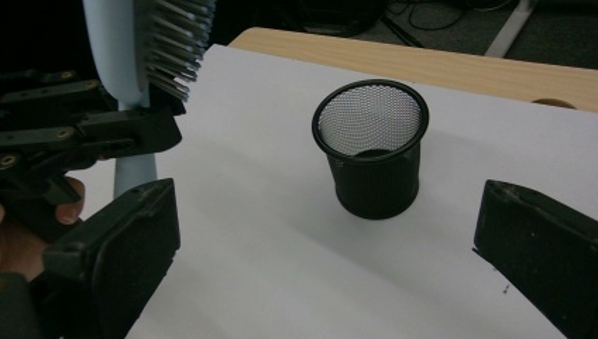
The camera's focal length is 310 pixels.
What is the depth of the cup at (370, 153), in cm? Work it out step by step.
Real size ≈ 12.6 cm
Opposite edges: (370, 79), (370, 218)
Apparent size = 218 − 79 = 139 px
Distance = focal length × real size ÷ apparent size = 310 × 12.6 ÷ 139 = 28.1 cm
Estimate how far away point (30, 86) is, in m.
0.168
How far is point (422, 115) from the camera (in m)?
0.229
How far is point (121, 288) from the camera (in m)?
0.062
